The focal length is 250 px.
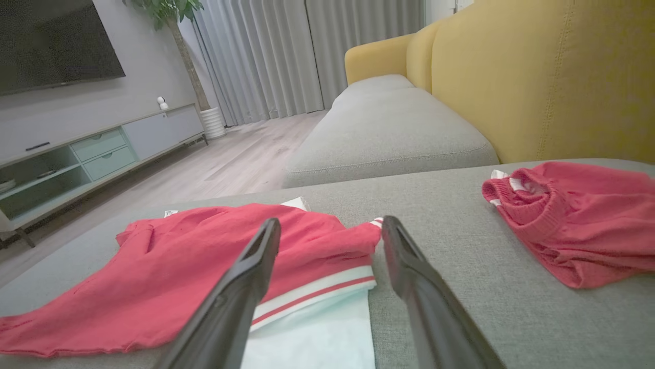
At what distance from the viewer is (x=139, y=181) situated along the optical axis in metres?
2.252

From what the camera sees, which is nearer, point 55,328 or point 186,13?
point 55,328

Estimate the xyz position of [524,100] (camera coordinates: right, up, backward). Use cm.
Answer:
(40.5, 21.5, -50.6)

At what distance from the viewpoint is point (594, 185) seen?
0.246 metres

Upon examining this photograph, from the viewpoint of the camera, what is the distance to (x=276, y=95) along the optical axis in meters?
3.754

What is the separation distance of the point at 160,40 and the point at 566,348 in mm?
4062

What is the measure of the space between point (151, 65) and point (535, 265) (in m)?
3.742

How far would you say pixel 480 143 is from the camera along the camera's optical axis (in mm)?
603

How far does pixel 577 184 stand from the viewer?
25.5 centimetres

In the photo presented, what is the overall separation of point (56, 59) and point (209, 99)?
1.854 metres

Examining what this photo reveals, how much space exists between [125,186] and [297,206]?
8.445 feet

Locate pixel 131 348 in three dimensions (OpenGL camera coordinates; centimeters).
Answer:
(-17.5, -12.8, -21.8)

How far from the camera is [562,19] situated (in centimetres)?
39.9

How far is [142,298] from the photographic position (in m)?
0.264

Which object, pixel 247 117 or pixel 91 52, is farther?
pixel 247 117

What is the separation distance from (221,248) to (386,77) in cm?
245.7

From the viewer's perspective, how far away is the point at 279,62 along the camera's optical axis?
11.587 feet

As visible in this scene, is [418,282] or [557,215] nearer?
[418,282]

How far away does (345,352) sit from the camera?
0.592 feet

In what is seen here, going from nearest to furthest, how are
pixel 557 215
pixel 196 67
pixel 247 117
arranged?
pixel 557 215 → pixel 196 67 → pixel 247 117

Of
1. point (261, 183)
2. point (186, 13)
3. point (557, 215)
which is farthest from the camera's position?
point (186, 13)

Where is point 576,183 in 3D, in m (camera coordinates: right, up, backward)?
(0.261, 0.022, -0.255)

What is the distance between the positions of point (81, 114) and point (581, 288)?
309.4cm
